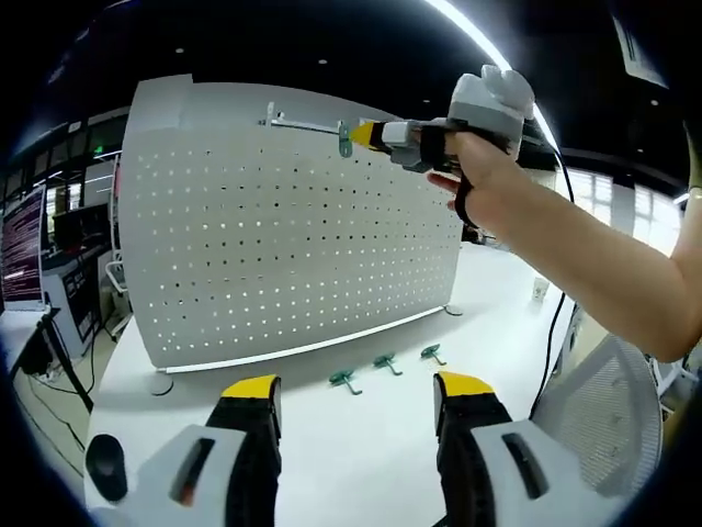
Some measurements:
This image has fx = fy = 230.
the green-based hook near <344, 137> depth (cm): 24.6
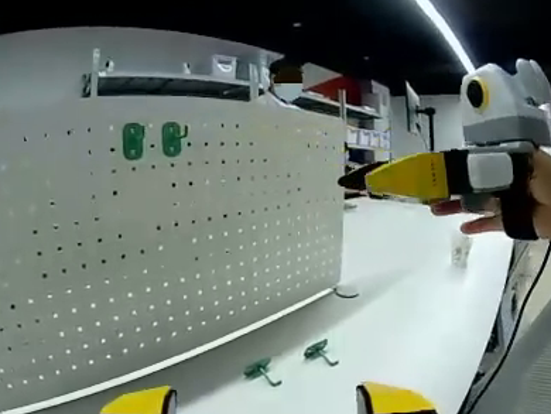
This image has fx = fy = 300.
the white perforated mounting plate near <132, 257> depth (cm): 33.1
